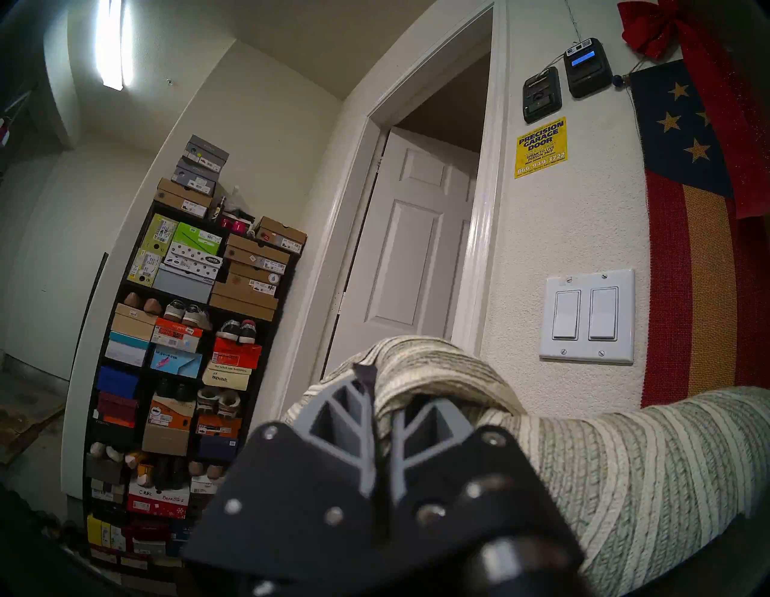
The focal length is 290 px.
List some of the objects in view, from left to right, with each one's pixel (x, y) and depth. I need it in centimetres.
- shoe: [152, 306]; 114.2 cm
- shoe box: [154, 248]; 116.6 cm
- shoe: [164, 389]; 114.0 cm
- shoe box: [166, 332]; 115.4 cm
- shoe box: [167, 426]; 112.2 cm
- shoe box: [168, 192]; 120.7 cm
- shoe box: [172, 503]; 106.9 cm
- shoe: [175, 311]; 118.2 cm
- shoe box: [183, 363]; 119.6 cm
- shoe box: [198, 150]; 127.1 cm
- shoe box: [226, 352]; 127.9 cm
- shoe: [230, 330]; 127.7 cm
- shoe: [247, 332]; 130.7 cm
- shoe box: [270, 231]; 146.5 cm
- white door: [405, 273]; 129.9 cm
- yellow sticker: [545, 146]; 47.7 cm
- white double light switch: [590, 317]; 33.7 cm

